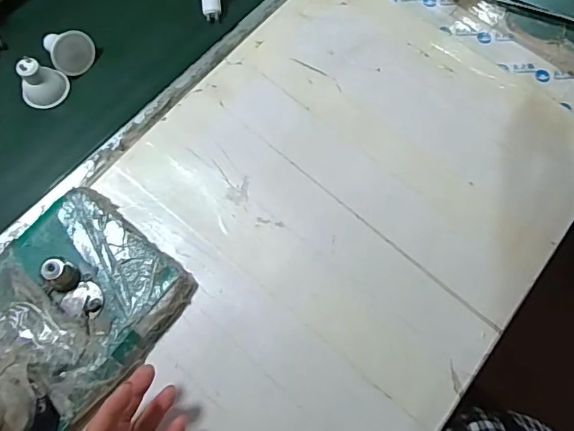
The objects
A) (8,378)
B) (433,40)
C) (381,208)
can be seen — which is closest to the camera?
(8,378)

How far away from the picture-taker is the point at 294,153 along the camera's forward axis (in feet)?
1.64

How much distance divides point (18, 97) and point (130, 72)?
0.13 m

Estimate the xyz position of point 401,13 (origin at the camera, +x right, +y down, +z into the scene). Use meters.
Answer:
(0.140, -0.246, 0.555)

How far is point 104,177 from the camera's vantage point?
0.50 metres

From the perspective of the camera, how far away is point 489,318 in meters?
0.45

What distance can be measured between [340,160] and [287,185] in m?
0.06

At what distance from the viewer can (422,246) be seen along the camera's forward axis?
1.557ft

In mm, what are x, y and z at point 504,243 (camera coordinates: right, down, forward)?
(216, 26, 472)

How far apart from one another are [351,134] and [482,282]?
0.648 feet

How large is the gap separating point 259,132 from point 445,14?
0.28 meters

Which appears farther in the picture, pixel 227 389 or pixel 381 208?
pixel 381 208

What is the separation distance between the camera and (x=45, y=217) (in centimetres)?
47.0

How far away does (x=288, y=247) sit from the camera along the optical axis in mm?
474

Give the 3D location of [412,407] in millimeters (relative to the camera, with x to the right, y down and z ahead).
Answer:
(109, 164, 431)

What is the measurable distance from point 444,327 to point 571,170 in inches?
8.56

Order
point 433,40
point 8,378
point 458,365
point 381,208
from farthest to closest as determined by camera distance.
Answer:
1. point 433,40
2. point 381,208
3. point 458,365
4. point 8,378

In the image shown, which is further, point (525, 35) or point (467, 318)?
point (525, 35)

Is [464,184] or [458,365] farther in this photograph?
[464,184]

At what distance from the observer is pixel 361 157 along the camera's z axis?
502 mm

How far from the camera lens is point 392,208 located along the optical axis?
48.5 cm

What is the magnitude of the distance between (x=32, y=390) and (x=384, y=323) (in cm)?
29.8

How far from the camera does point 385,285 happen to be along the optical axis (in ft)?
1.52
